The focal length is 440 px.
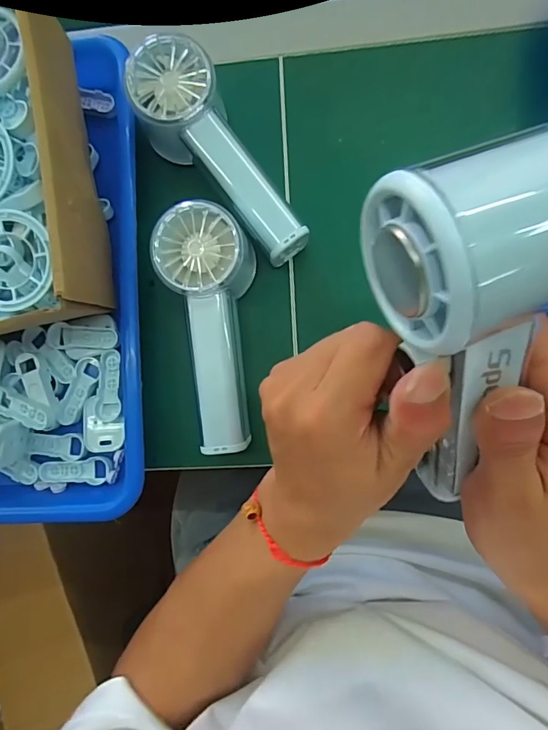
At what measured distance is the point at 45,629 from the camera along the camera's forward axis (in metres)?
0.58

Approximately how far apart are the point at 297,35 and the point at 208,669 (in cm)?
42.0

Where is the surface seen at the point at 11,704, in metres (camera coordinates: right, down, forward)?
(-0.315, 0.408, 0.530)

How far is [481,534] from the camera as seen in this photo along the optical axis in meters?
0.19

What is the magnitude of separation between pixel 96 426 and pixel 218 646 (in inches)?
6.40

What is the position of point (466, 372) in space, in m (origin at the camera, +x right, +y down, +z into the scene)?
(0.070, 0.003, 0.161)

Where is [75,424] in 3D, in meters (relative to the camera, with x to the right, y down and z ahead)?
(-0.141, 0.042, 0.314)

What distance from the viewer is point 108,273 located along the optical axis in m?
0.30

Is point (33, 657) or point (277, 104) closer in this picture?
point (277, 104)

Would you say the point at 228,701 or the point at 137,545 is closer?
the point at 228,701

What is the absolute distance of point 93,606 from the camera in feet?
1.59

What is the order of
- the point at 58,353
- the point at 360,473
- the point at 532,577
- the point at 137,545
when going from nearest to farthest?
the point at 360,473, the point at 532,577, the point at 58,353, the point at 137,545

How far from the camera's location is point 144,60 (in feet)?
0.89

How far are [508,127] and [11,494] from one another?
0.43 m

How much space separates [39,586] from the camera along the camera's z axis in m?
0.59

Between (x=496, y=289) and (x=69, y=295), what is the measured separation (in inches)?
8.71

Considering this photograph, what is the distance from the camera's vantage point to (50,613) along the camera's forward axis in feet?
1.92

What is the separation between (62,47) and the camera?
0.904 feet

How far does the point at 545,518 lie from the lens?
0.17m

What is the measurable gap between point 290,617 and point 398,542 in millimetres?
99

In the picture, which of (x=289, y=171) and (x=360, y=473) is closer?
(x=360, y=473)

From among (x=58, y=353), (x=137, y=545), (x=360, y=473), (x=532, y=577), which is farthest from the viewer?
(x=137, y=545)

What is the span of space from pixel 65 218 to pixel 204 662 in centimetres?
26.2
